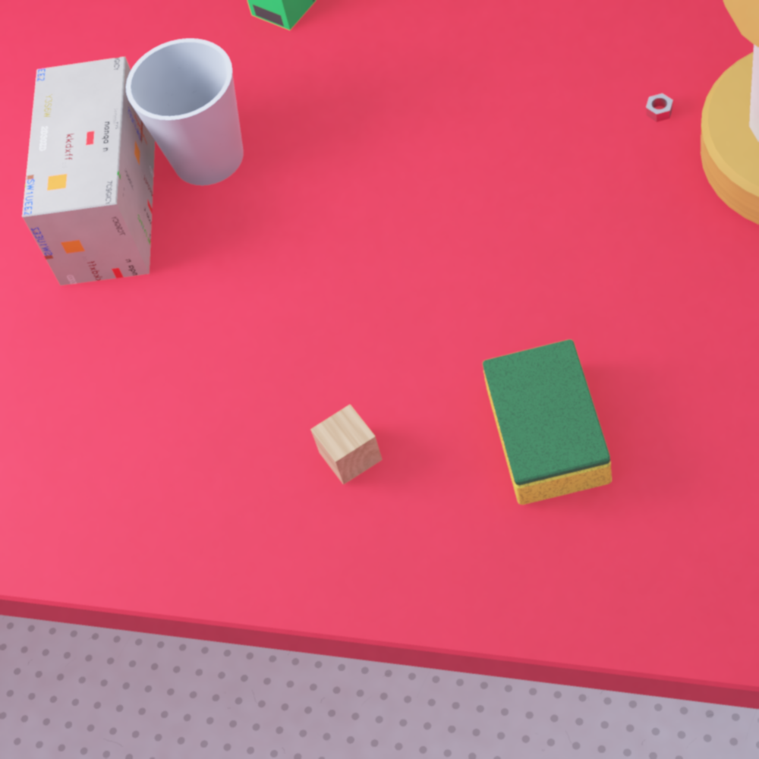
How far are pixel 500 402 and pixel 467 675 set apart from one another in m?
0.762

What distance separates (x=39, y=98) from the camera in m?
1.062

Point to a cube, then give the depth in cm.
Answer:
(347, 444), 93.7 cm

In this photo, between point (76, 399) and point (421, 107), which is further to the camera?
point (421, 107)

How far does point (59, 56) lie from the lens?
3.908 feet

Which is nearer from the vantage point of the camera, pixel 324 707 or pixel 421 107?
pixel 421 107

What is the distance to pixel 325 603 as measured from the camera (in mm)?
914

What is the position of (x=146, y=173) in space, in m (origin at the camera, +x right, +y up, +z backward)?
(-0.160, 0.142, -1.092)

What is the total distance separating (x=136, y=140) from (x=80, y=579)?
0.309 meters

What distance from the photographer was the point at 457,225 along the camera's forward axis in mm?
1047

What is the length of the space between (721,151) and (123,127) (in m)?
0.387

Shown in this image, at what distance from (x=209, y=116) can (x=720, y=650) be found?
18.45 inches

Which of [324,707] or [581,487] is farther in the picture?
[324,707]

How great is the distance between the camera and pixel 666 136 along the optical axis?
41.72 inches

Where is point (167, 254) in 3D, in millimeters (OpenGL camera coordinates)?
(-143, 84, -1072)

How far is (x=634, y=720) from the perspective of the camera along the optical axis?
5.196 ft

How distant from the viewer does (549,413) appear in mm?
924

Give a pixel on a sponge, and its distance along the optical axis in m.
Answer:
[547, 422], 0.921 m

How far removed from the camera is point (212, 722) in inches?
65.05
